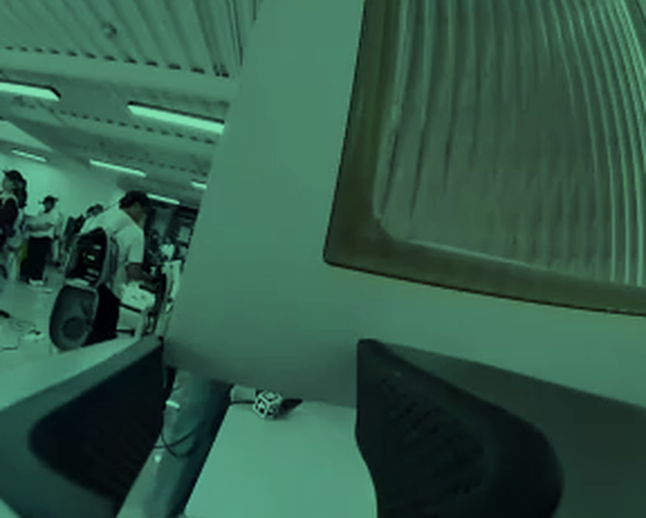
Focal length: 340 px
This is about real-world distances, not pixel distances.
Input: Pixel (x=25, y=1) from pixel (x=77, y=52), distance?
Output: Around 0.84 m
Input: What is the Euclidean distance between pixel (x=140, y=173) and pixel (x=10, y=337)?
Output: Around 2.53 m
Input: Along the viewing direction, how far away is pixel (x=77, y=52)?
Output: Around 2.47 m
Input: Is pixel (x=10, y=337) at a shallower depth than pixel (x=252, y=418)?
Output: No
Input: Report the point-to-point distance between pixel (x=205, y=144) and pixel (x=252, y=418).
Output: Around 3.23 m
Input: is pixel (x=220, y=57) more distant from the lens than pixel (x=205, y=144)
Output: No
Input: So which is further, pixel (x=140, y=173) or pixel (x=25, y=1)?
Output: Pixel (x=140, y=173)
